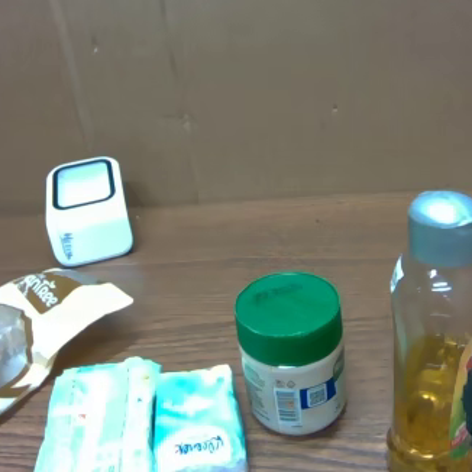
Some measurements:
Q: tool tip to the jar near [290, 352], distance please
A rough figure will do.
A: 17 cm
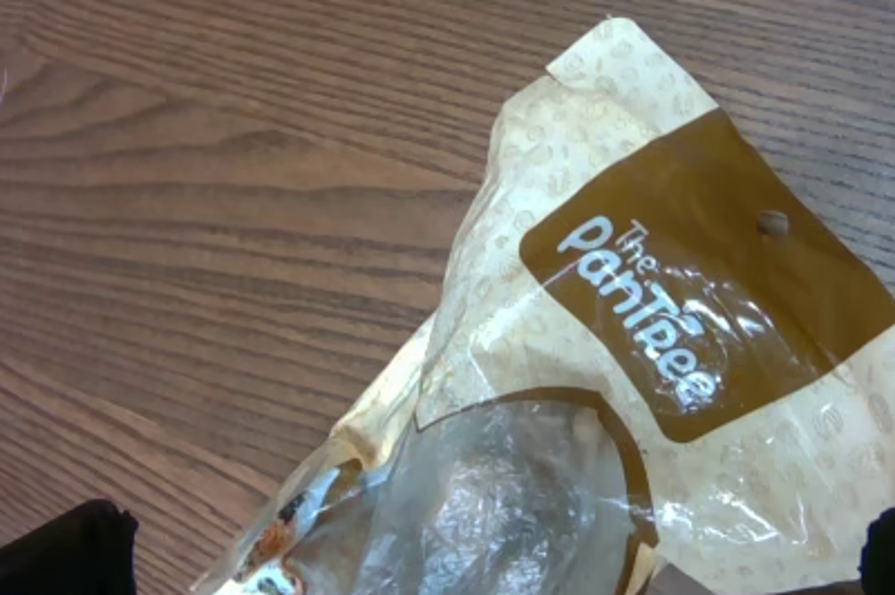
Q: tool tip to the bag near [658, 327], distance please
A rough figure will do.
A: 9 cm
